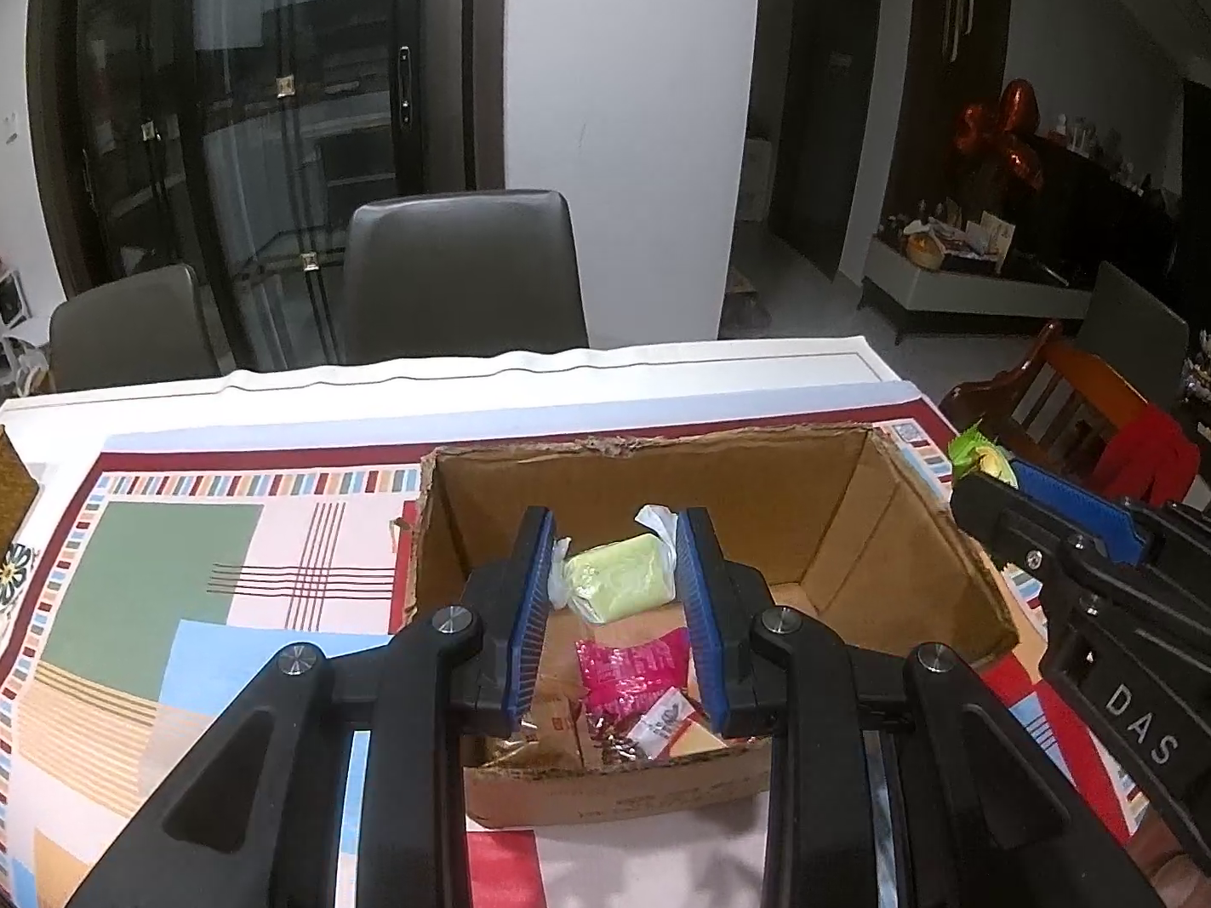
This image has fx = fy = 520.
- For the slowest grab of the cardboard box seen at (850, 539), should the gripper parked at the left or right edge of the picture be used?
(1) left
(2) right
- (1) left
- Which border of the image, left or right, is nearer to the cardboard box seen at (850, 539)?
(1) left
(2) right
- (2) right
